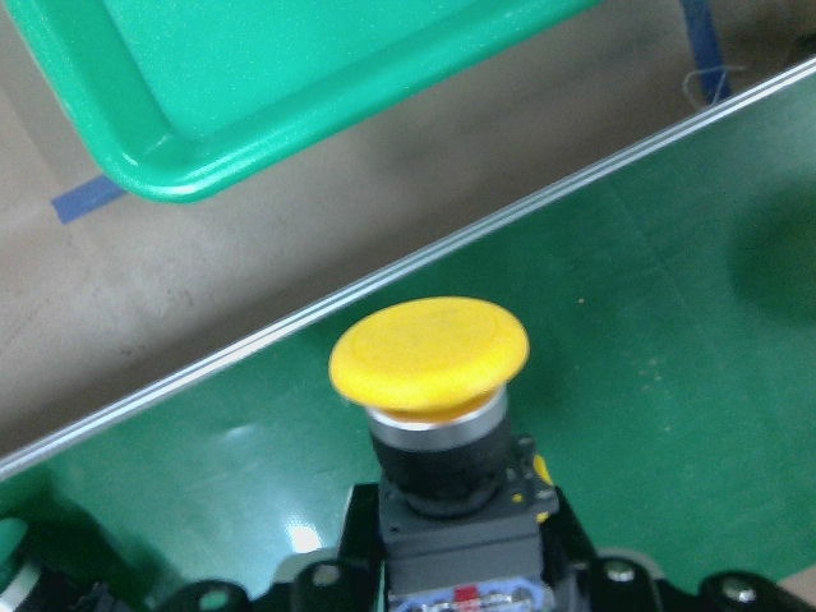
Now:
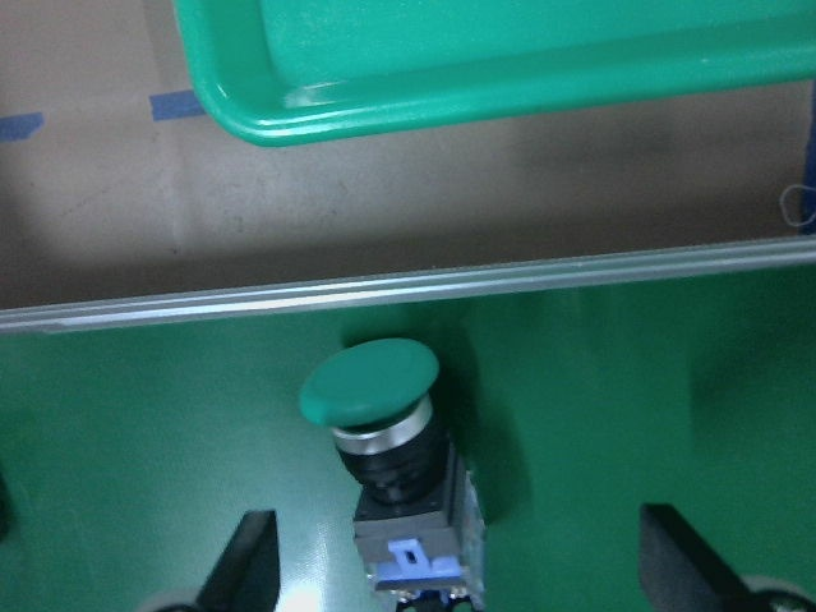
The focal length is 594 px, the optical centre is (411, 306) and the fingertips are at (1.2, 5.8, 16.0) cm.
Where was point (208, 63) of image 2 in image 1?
[108, 136]
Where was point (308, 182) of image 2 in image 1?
[245, 229]
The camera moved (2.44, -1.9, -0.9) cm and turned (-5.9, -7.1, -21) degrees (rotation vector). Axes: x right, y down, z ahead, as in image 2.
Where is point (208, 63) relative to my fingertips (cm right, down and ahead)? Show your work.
Match in image 1: (108, 136)
Lens distortion: small
With the camera's turn undone = (108, 136) rotated by (5.9, 7.1, 21) degrees = (273, -7)
Shift in y = -7 - 63 = -70 px
Pixels from centre = -7 - 306 = -313 px
Depth = (focal length × move down - pixels from centre × move ahead) / shift = (594 × (-1.9) - (-313) × (-0.9)) / (-70) = (-1128.6 - 281.7) / (-70) = -1410.3 / (-70) = 20.1 cm
Right of the camera = (x - centre x) × depth / focal length = (208 - 411) × 20.1 / 594 = -6.9 cm
Down from the camera = (y - centre y) × depth / focal length = (63 - 306) × 20.1 / 594 = -8.2 cm
From the fingertips = (right, down, depth) - fingertips = (-6.9, -8.2, 20.1) - (1.2, 5.8, 16.0) = (-8.1, -14.0, 4.1) cm
Between the fingers? no
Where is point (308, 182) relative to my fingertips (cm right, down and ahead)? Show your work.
Match in image 1: (245, 229)
Lens distortion: small
With the camera's turn undone = (245, 229) rotated by (5.9, 7.1, 21) degrees = (367, 128)
Shift in x = 367 - 308 = 59 px
Pixels from centre = 367 - 411 = -44 px
Depth = (focal length × move right - pixels from centre × move ahead) / shift = (594 × 2.44 - (-44) × (-0.9)) / 59 = (1449.36 - 39.6) / 59 = 1409.76 / 59 = 23.9 cm
Right of the camera = (x - centre x) × depth / focal length = (308 - 411) × 23.9 / 594 = -4.1 cm
Down from the camera = (y - centre y) × depth / focal length = (182 - 306) × 23.9 / 594 = -5.0 cm
From the fingertips = (right, down, depth) - fingertips = (-4.1, -5.0, 23.9) - (1.2, 5.8, 16.0) = (-5.3, -10.8, 7.9) cm
Between the fingers? no
